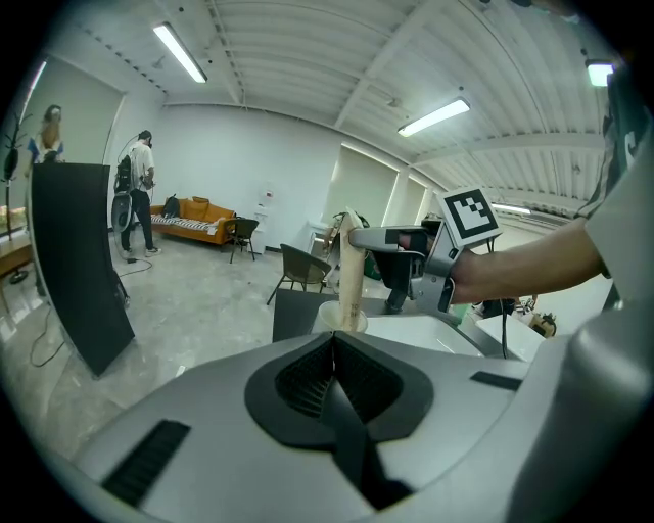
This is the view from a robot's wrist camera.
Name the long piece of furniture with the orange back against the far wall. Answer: A sofa
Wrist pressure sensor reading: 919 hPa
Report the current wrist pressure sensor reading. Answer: 919 hPa
Checking: how far is the spot seen at 352,273 from my camera right now in meters? Number only. Answer: 0.22
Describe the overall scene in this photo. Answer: A large indoor room with white walls, a pale ceiling with strip lights and a shiny grey floor is seen through a wide-angle lens. A grey gripper fills the foreground, and an arm reaches in from the right beside a device bearing a black-and-white square marker. Seating and people can be seen further back in the room.
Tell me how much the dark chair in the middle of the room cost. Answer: Can't tell from the photo
